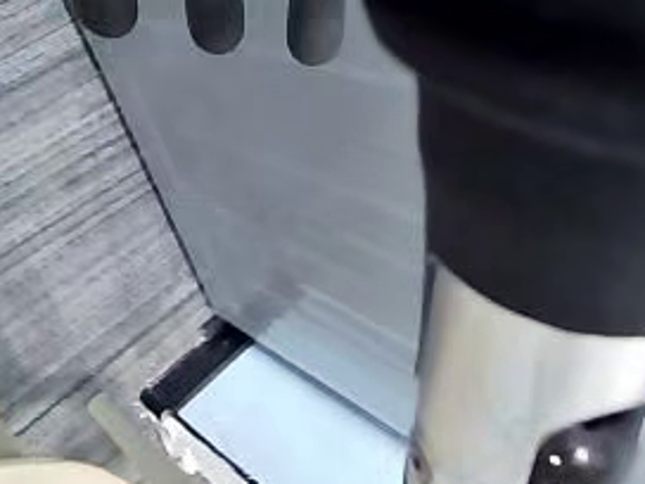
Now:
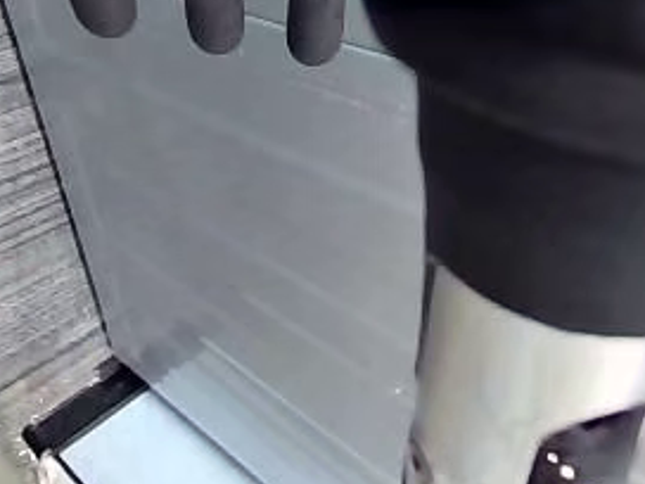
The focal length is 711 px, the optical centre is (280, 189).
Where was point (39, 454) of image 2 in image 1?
[158, 415]
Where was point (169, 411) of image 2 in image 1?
[278, 362]
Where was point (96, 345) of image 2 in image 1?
[197, 306]
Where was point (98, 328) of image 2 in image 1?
[196, 289]
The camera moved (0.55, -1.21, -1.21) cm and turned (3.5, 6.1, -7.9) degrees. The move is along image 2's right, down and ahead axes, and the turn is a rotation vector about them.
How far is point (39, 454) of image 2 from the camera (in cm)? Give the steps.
Match in image 1: (158, 415)
Lens distortion: small
With the camera's turn undone = (158, 415) rotated by (-3.5, -6.1, 7.9) degrees = (40, 445)
Parallax in y = 445 − 454 = -9 px, too small to triangulate
Depth ≈ 77.1 cm
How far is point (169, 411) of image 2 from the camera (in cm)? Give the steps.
Match in image 1: (278, 362)
Lens distortion: small
With the camera's turn undone = (278, 362) rotated by (-3.5, -6.1, 7.9) degrees = (174, 403)
Parallax in y = 403 − 411 = -8 px, too small to triangulate
Depth ≈ 79.6 cm
